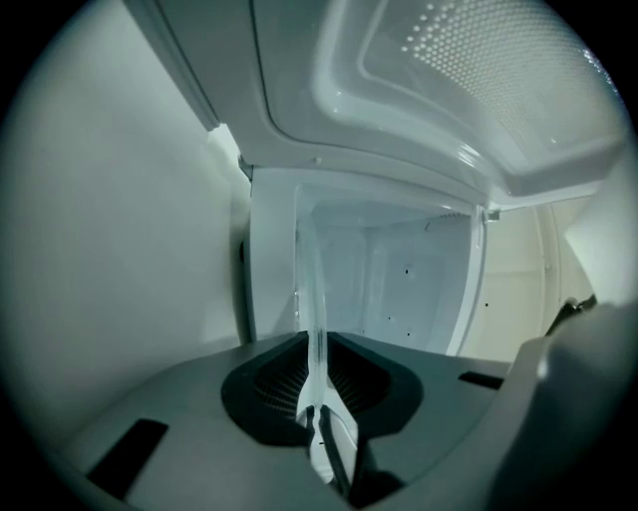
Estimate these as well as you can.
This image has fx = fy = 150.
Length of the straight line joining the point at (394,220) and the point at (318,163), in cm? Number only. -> 19.5
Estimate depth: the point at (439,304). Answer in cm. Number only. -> 15.8
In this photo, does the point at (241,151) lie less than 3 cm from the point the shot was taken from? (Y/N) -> N
